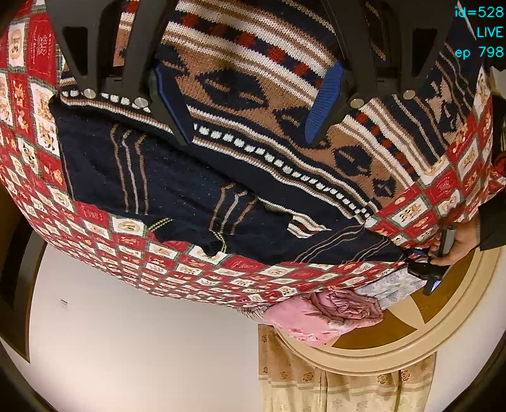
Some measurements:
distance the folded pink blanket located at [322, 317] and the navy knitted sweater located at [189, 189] approximately 0.779m
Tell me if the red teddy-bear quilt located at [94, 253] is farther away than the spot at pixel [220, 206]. yep
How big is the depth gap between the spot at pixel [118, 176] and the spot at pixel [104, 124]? approximately 0.064m
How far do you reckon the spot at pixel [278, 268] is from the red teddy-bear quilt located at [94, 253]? approximately 0.699m
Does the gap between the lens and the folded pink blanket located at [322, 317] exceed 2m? nope
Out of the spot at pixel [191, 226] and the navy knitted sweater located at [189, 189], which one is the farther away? the spot at pixel [191, 226]
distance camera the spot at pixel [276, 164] approximately 0.215m
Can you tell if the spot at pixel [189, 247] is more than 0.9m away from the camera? nope
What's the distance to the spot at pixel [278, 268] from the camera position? approximately 0.469m
